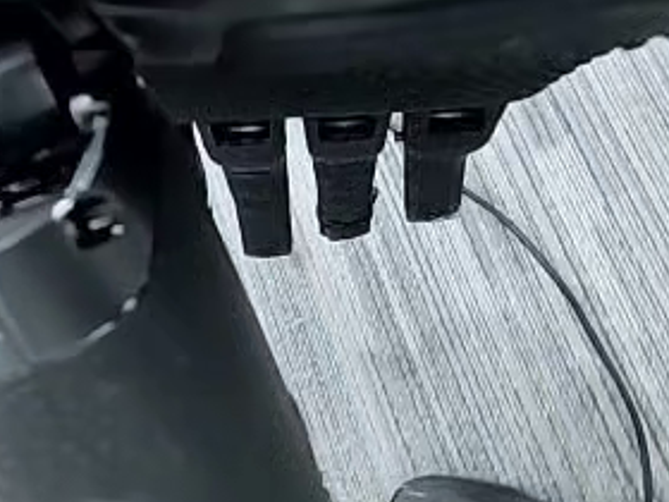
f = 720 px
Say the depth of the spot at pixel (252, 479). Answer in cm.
Roughly 8.0 cm.
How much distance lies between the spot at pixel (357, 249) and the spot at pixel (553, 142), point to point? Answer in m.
Roughly 0.176 m.
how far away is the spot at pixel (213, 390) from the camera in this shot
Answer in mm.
Roughly 74 mm.
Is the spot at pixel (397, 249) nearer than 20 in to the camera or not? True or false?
False.
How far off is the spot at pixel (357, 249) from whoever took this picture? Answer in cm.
Roughly 62.5 cm.
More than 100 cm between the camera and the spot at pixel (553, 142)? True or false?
False.
